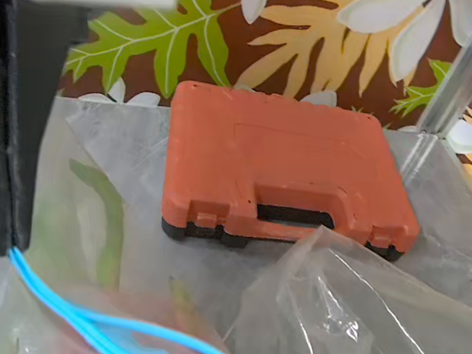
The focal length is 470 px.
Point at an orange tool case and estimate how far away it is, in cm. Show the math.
Pixel: (275, 163)
Opposite edges: (167, 159), (401, 182)
Size in pixels = √((401 - 167)² + (182 - 159)²) = 235 px
True size ≈ 26.2 cm
Distance from the camera = focal length · true size / size in pixels = 470 · 26.2 / 235 = 52.4 cm
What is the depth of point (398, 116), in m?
0.770
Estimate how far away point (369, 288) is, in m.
0.311
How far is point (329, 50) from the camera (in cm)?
65.5
